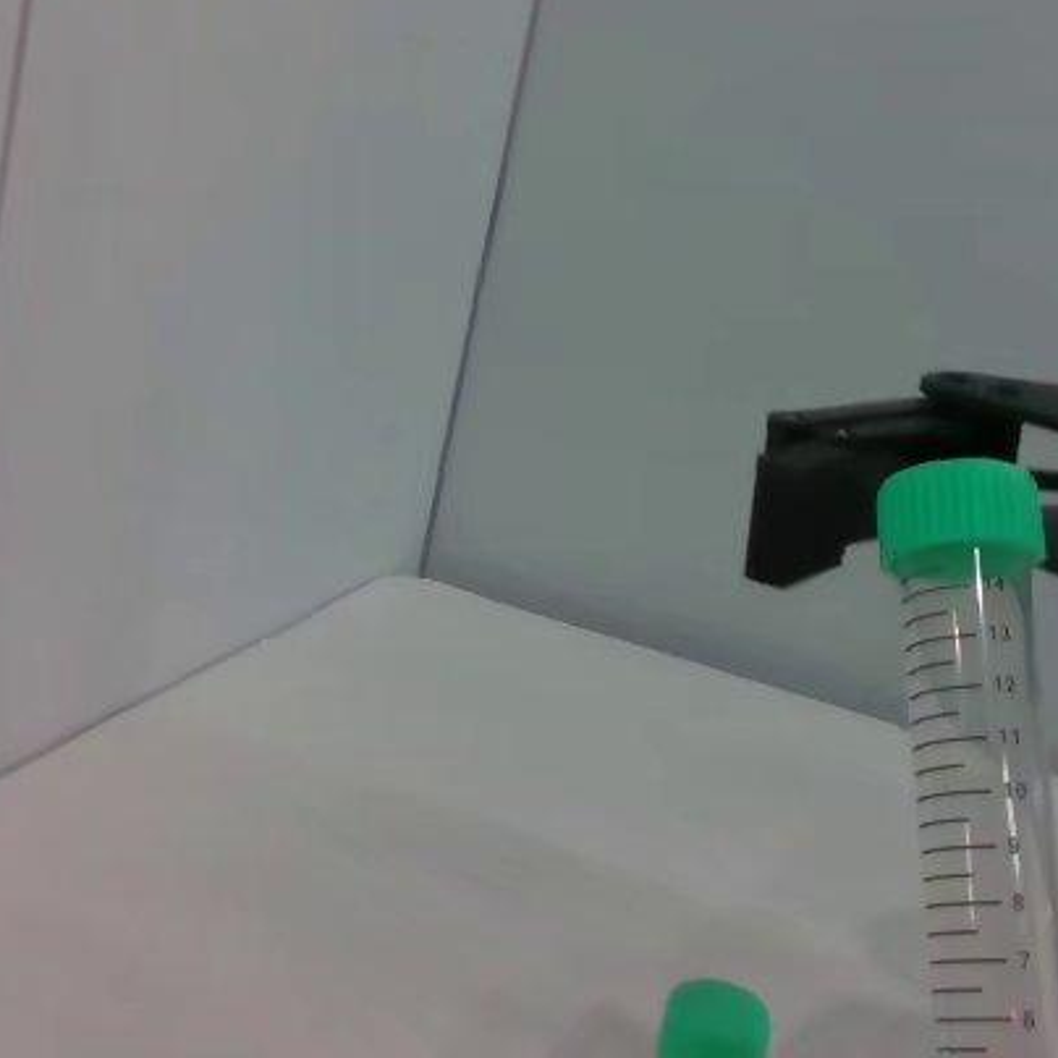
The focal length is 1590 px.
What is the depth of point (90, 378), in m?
0.545
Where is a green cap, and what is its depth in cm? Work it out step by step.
Location: (713, 1020)
Edge pixels: (663, 1018), (768, 1018)
Apparent size = 768 - 663 = 105 px
Actual size ≈ 2.0 cm
Distance from the camera = focal length × actual size / apparent size = 1590 × 2.0 / 105 = 30.3 cm
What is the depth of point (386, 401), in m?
0.791
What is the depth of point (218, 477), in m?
0.651
